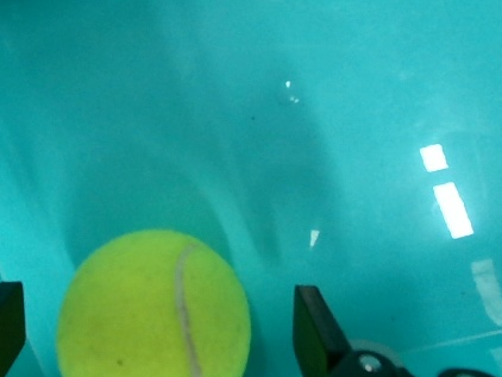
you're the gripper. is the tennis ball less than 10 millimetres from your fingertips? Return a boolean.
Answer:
False
